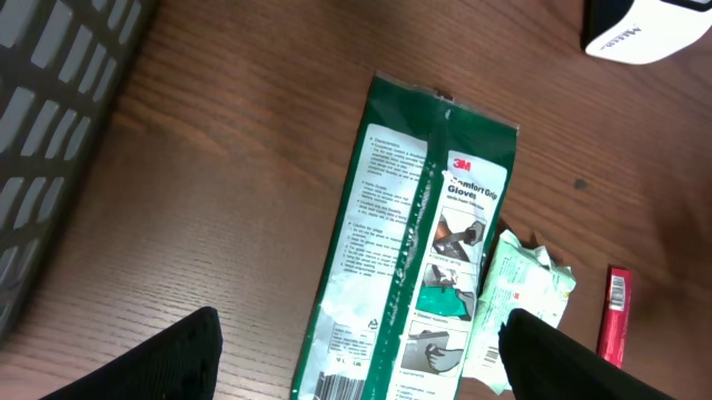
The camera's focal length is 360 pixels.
Operator: What's the depth of pixel (693, 93) in this frame?
Robot: 38.8 cm.
Operator: Report the depth value at pixel (586, 353).
Robot: 6.8 cm.
Operator: Depth of pixel (322, 186) from the viewer?
Robot: 28.5 cm.
Operator: Depth of pixel (294, 303) from the viewer?
Robot: 28.1 cm.
